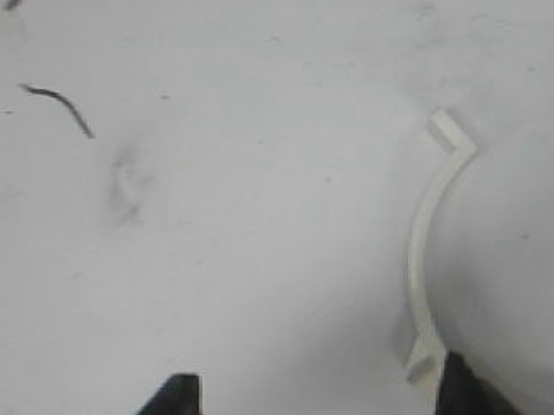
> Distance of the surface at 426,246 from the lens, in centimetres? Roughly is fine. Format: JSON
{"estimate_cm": 30}
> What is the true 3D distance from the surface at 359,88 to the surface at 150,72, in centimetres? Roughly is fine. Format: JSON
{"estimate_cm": 8}
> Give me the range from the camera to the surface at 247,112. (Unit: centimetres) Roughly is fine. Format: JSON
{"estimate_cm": 32}
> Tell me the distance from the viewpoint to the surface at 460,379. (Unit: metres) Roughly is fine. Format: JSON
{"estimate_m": 0.12}
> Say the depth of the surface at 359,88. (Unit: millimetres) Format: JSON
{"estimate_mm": 312}
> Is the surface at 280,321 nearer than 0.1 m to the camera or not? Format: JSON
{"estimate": false}
